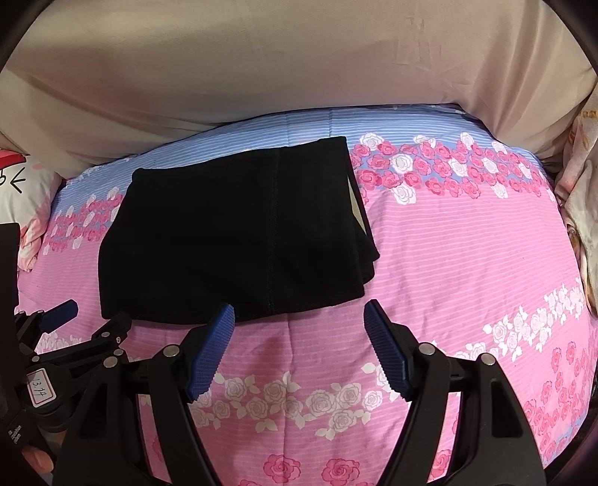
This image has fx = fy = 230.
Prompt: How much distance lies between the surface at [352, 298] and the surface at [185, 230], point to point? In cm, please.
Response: ~14.3 centimeters

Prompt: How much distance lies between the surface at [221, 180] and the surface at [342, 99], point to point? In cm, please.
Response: ~16.6 centimeters

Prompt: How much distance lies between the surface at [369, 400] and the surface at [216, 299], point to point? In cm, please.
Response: ~13.1 centimeters

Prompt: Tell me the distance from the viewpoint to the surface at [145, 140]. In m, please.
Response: ~0.239 meters

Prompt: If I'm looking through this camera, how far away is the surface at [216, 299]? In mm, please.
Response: ~159 millimeters

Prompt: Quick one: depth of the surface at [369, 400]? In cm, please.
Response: ~12.8 centimeters

